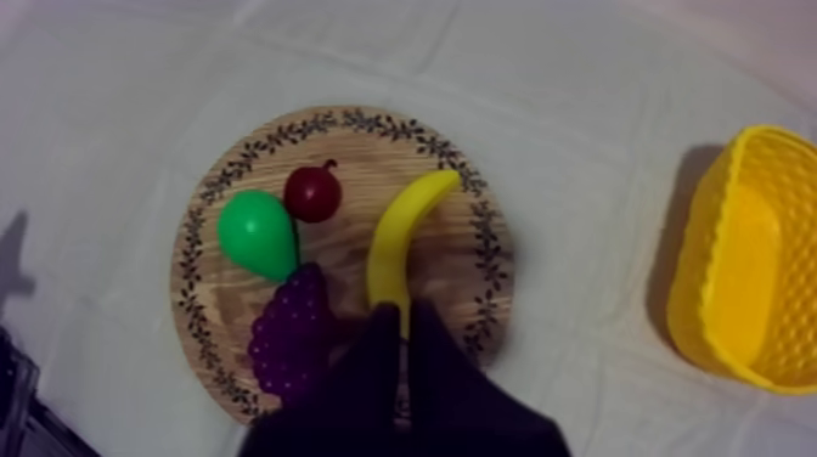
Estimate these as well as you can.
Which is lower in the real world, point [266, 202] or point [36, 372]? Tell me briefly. The one that's lower is point [36, 372].
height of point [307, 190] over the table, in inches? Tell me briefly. Point [307, 190] is 1.7 inches above the table.
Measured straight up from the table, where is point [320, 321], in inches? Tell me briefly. Measured up from the table, point [320, 321] is at 1.2 inches.
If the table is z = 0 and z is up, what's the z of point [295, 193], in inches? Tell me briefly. Point [295, 193] is 1.7 inches above the table.
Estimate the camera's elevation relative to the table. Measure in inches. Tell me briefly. The lens's height over the table is 15.5 inches.
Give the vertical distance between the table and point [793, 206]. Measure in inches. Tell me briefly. Point [793, 206] is 1.2 inches above the table.
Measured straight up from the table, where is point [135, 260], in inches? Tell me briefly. Point [135, 260] is 0.0 inches above the table.
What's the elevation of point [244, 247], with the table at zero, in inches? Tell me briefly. Relative to the table, the height of point [244, 247] is 2.0 inches.
